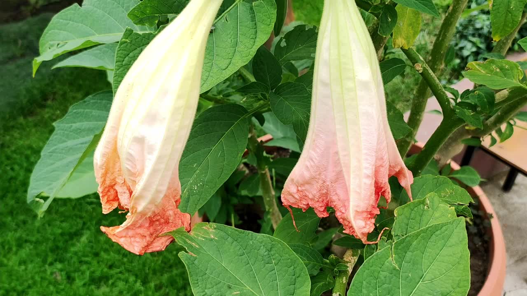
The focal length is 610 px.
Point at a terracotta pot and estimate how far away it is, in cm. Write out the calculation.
Pixel: (494, 241)
Opposite edges: (421, 142), (502, 291)
Size in the image = sqrt((502 - 421)^2 + (291 - 142)^2) = 170 px
Physical size: about 29.8 cm
Depth = focal length * physical size / size in the image = 610 * 29.8 / 170 = 106.9 cm
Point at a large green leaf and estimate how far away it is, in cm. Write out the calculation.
Pixel: (240, 262)
Opposite edges: (169, 233), (308, 279)
Size in the image = sqrt((308 - 169)^2 + (279 - 233)^2) = 146 px
Physical size: about 16.5 cm
Depth = focal length * physical size / size in the image = 610 * 16.5 / 146 = 68.9 cm
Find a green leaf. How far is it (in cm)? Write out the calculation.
Pixel: (68, 148)
Opposite edges: (31, 205), (105, 91)
Size in the image = sqrt((105 - 31)^2 + (205 - 91)^2) = 136 px
Physical size: about 21.1 cm
Depth = focal length * physical size / size in the image = 610 * 21.1 / 136 = 94.6 cm
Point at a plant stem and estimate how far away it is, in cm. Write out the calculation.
Pixel: (264, 180)
Opposite edges: (250, 127), (275, 228)
Size in the image = sqrt((275 - 250)^2 + (228 - 127)^2) = 104 px
Physical size: about 18.7 cm
Depth = focal length * physical size / size in the image = 610 * 18.7 / 104 = 109.7 cm
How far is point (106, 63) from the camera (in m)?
0.918
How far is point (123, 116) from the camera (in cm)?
63.0
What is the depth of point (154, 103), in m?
0.621
